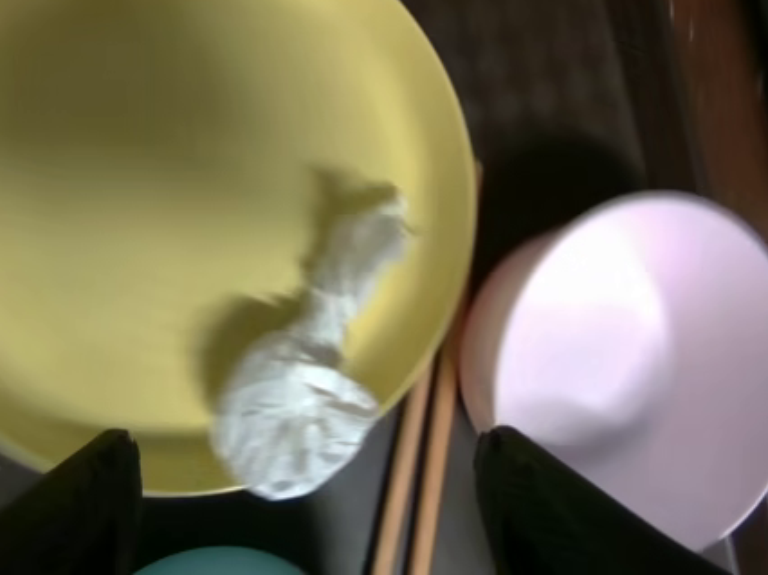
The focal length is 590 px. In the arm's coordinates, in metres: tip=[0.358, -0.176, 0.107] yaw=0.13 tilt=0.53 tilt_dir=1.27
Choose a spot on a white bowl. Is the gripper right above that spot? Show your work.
White bowl: at (642, 359)
Spot straight below the gripper: (229, 362)
Gap right in the image ~ 0.171 m
Gap up in the image ~ -0.006 m
Image right, in the arm's axes = (cos(yaw), sin(yaw)) = (cos(0.13), sin(0.13)) = (0.992, 0.130)
Image up, in the arm's axes = (-sin(yaw), cos(yaw)) = (-0.130, 0.992)
Move = gap right * image right + gap up * image up = 0.171 * (0.992, 0.130) + (-0.006) * (-0.130, 0.992) = (0.170, 0.016) m
Goal = tip + move = (0.358, -0.176) + (0.170, 0.016) = (0.528, -0.160) m
Distance to move = sqrt(0.170**2 + 0.016**2) = 0.171 m
Lined up (within 0.02 m)? 0.171 >= 0.02, so no
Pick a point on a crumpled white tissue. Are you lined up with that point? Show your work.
Crumpled white tissue: at (300, 384)
Spot straight below the gripper: (229, 362)
Gap right in the image ~ 0.020 m
Gap up in the image ~ -0.006 m
Image right, in the arm's axes = (cos(yaw), sin(yaw)) = (cos(0.13), sin(0.13)) = (0.992, 0.130)
Image up, in the arm's axes = (-sin(yaw), cos(yaw)) = (-0.130, 0.992)
Move = gap right * image right + gap up * image up = 0.020 * (0.992, 0.130) + (-0.006) * (-0.130, 0.992) = (0.021, -0.003) m
Goal = tip + move = (0.358, -0.176) + (0.021, -0.003) = (0.379, -0.179) m
Distance to move = sqrt(0.021**2 + (-0.003)**2) = 0.021 m
Lined up (within 0.02 m)? 0.021 >= 0.02, so no
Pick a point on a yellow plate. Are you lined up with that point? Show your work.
Yellow plate: at (83, 161)
Spot straight below the gripper: (229, 362)
Gap right in the image ~ -0.047 m
Gap up in the image ~ 0.065 m
Image right, in the arm's axes = (cos(yaw), sin(yaw)) = (cos(0.13), sin(0.13)) = (0.992, 0.130)
Image up, in the arm's axes = (-sin(yaw), cos(yaw)) = (-0.130, 0.992)
Move = gap right * image right + gap up * image up = -0.047 * (0.992, 0.130) + 0.065 * (-0.130, 0.992) = (-0.055, 0.058) m
Goal = tip + move = (0.358, -0.176) + (-0.055, 0.058) = (0.303, -0.118) m
Distance to move = sqrt((-0.055)**2 + 0.058**2) = 0.080 m
Lined up (within 0.02 m)? 0.080 >= 0.02, so no
